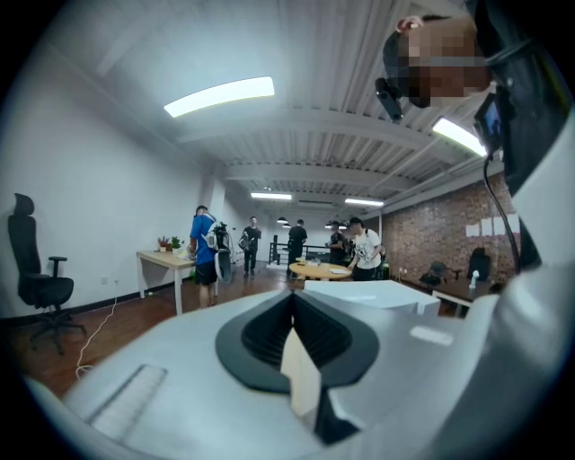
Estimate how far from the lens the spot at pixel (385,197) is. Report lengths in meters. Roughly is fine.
4.0 meters
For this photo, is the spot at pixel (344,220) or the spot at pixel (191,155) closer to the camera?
the spot at pixel (191,155)
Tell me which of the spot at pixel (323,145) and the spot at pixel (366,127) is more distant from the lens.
the spot at pixel (323,145)
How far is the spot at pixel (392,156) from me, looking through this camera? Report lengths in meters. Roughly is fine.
2.1 meters
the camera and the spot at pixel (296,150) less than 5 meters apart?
yes
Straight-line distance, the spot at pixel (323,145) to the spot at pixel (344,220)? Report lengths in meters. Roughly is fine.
3.4 meters
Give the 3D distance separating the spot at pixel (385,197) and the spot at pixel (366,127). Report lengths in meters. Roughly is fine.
3.6 meters
